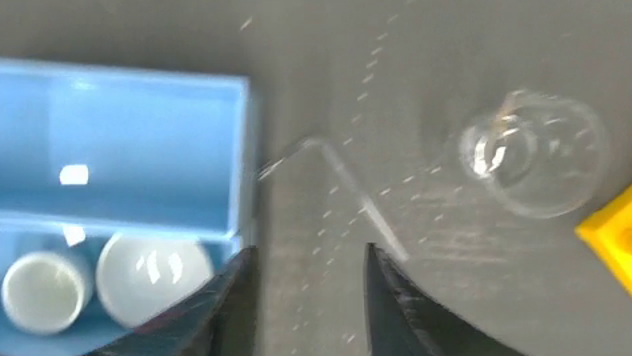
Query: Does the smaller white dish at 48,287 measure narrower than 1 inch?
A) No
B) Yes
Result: A) No
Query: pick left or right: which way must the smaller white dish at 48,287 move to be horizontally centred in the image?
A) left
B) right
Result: B) right
